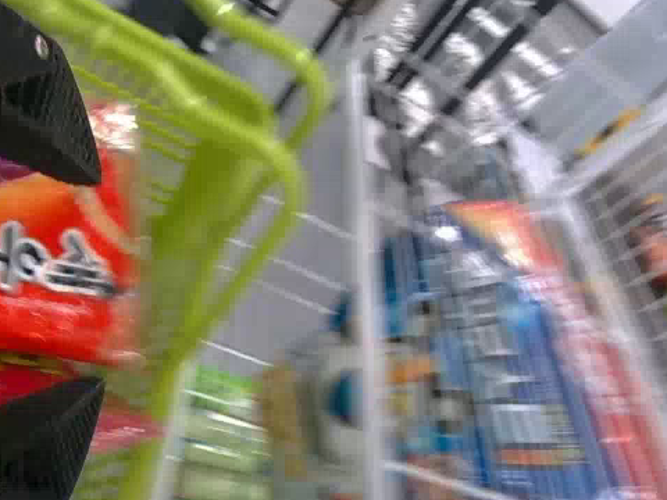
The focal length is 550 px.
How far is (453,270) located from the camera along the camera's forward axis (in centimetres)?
44.6

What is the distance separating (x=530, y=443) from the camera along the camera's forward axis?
358mm

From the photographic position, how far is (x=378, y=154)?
2.43 metres

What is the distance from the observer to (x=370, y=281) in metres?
0.28

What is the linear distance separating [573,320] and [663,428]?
3.73 inches

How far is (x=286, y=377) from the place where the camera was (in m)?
0.50

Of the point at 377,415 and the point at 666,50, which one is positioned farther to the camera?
the point at 666,50

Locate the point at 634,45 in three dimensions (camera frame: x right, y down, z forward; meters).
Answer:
(1.127, -0.770, 2.152)

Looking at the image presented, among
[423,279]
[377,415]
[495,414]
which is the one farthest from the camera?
[423,279]

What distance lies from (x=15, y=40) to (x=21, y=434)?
3.69 inches

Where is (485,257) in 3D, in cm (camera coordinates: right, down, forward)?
(12.2, 0.7, 44.8)

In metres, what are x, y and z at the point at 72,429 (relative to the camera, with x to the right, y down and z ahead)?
(-0.075, 0.052, 0.151)

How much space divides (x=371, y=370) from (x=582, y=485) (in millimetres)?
201

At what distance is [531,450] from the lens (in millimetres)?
355

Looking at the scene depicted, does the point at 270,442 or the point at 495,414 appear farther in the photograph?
the point at 270,442

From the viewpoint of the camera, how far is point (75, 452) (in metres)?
0.15

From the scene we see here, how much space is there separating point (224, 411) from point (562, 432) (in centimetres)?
50.3

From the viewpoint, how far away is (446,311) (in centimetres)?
43.7

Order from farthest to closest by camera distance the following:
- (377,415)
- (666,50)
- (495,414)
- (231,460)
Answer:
(666,50), (231,460), (495,414), (377,415)

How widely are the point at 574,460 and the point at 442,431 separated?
0.09 m

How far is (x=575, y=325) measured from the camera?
0.42 meters

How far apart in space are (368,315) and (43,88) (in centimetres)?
17.4

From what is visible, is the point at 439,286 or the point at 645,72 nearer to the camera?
the point at 439,286
